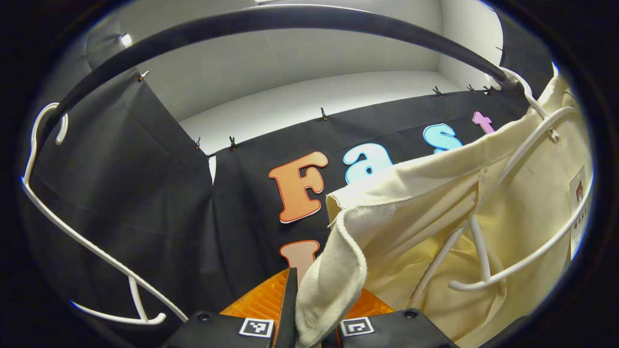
farther from viewpoint the spot at pixel x=212, y=126 vs the spot at pixel x=251, y=239	the spot at pixel x=212, y=126
Euclidean the spot at pixel x=164, y=191–the spot at pixel x=451, y=114	134 centimetres
the spot at pixel x=278, y=117 or the spot at pixel x=342, y=174 farther away	the spot at pixel x=278, y=117
sensor-to-spot at pixel x=223, y=99 distance	172 centimetres
the spot at pixel x=164, y=191 camera range	59 centimetres
sensor-to-spot at pixel x=451, y=114 distance	71 centimetres
the spot at pixel x=278, y=117–the spot at pixel x=342, y=174 distance	100 centimetres
